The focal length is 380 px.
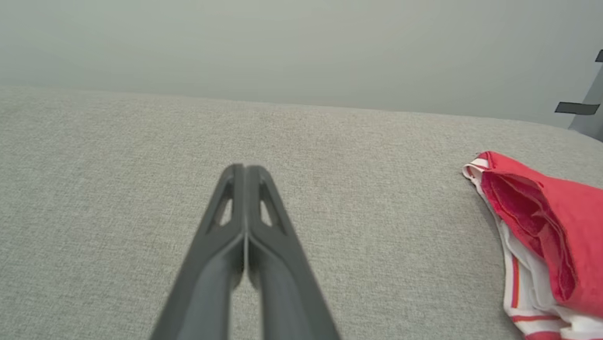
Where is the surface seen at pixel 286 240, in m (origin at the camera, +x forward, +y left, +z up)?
(0.079, 0.003, -0.014)

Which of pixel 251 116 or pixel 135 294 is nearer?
pixel 135 294

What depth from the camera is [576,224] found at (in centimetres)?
26.1

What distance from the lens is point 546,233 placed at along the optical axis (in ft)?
0.88

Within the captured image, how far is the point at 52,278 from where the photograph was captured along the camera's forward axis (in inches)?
9.04

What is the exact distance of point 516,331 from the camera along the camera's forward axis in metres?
0.25

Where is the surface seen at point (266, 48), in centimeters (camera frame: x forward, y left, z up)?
(65.6, 6.1, 21.2)

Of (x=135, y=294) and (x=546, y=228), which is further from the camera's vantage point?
(x=546, y=228)

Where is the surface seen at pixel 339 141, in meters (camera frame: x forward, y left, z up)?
(0.403, -0.037, 0.029)

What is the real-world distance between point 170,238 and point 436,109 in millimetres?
584

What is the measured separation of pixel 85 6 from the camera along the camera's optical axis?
61.2cm

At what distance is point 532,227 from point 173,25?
0.59 m

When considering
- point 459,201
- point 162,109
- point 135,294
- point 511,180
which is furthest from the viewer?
point 162,109

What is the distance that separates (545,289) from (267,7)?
1.725 ft

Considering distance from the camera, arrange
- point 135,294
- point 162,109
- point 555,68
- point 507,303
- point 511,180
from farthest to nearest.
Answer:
point 555,68
point 162,109
point 511,180
point 507,303
point 135,294

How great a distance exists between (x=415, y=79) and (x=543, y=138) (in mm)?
261

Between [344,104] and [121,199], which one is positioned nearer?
[121,199]

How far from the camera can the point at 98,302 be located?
22.4 cm

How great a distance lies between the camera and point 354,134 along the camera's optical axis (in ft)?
1.39

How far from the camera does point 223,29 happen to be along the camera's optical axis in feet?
2.08

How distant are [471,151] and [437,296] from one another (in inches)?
7.93

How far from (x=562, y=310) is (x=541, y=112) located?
1.898 feet

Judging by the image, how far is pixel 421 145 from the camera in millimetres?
416
